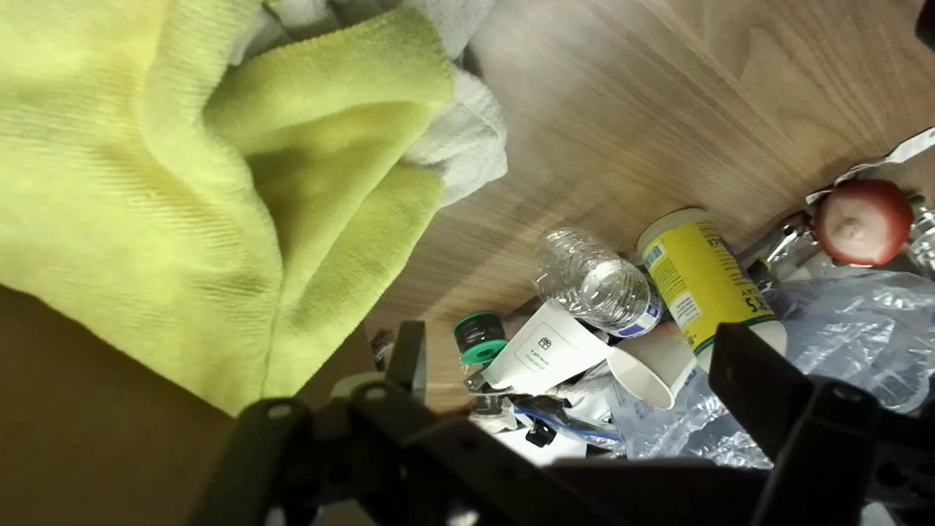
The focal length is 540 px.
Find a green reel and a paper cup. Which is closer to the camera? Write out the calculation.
Green reel: pixel (479, 338), depth ≈ 48.6 cm
Paper cup: pixel (661, 353), depth ≈ 57.4 cm
Depths: 48.6 < 57.4
Closer: green reel
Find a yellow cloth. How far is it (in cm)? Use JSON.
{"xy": [132, 197], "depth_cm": 16.4}
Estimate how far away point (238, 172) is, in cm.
16.7
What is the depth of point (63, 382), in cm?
20.0
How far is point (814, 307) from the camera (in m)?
0.566
